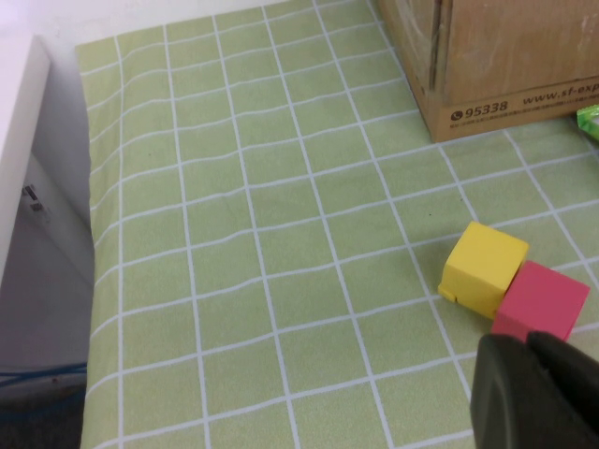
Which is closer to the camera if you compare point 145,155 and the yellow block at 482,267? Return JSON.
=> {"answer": "yellow block at 482,267"}
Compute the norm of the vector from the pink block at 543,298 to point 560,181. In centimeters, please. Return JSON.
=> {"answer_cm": 12.5}
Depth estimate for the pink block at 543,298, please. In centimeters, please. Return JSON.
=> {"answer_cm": 30.1}
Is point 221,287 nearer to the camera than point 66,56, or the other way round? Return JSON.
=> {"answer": "point 221,287"}
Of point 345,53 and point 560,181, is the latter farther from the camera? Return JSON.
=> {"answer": false}
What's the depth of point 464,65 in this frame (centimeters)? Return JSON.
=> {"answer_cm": 36.2}
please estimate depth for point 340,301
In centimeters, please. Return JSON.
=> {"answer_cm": 35.6}
